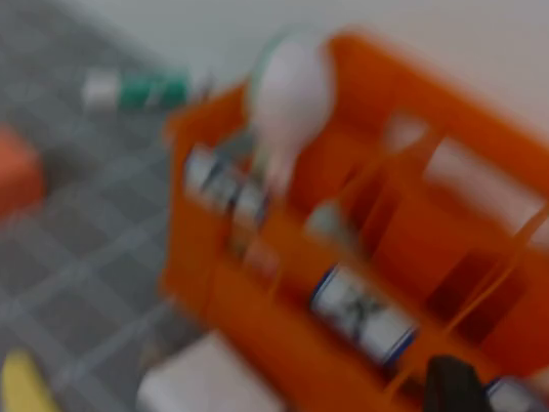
Input: Estimate the camera's range to the spot at (328, 51).
Output: Approx. 33.4 centimetres.
Input: If I'm looking through this camera, how far away is the spot at (376, 283)?
Output: Approx. 23.3 centimetres.
Input: Give an estimate of the distance between the spot at (201, 205) and the spot at (198, 236).
Output: Approx. 2.3 centimetres.
Input: Not the pixel distance, the real one: how far is the spot at (328, 51) from the spot at (76, 287)?
Output: Approx. 18.6 centimetres.
